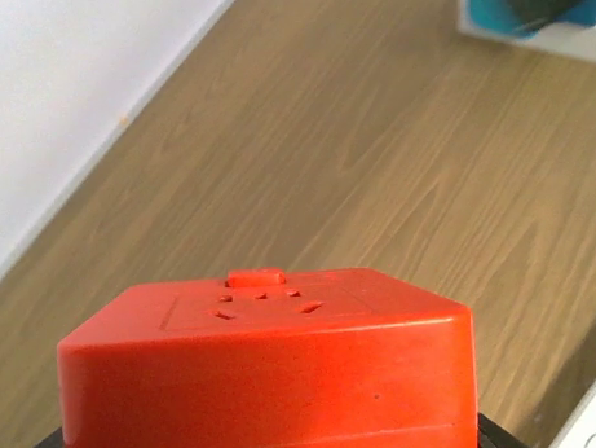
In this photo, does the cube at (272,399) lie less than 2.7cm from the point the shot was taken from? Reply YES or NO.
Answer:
NO.
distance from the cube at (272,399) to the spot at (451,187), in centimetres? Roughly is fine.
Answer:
33
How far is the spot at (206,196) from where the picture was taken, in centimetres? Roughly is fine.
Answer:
42
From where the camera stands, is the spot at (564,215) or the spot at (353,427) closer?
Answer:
spot at (353,427)
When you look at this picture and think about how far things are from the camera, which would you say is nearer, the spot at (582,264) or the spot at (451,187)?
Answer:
spot at (582,264)
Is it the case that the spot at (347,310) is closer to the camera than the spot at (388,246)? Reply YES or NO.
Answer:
YES.
